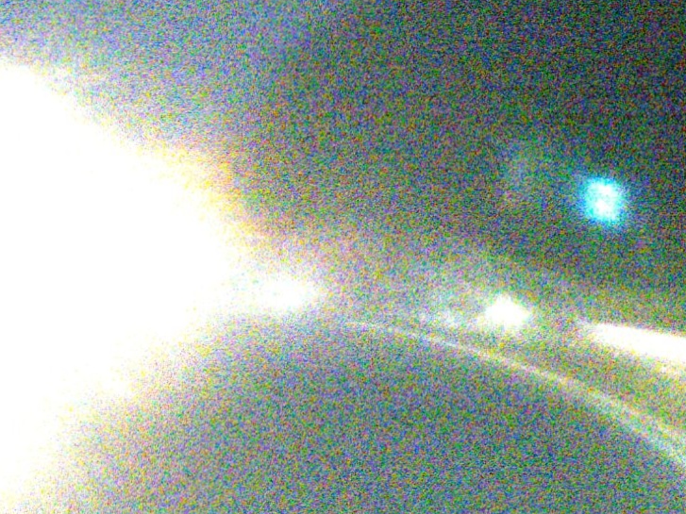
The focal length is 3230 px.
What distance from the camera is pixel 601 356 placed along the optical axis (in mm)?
19207

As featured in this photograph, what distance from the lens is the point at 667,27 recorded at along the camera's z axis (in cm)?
1922

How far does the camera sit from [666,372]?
19025 mm

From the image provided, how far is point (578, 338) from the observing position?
19173 mm

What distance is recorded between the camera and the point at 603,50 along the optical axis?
1922 centimetres

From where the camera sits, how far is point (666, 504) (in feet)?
63.1
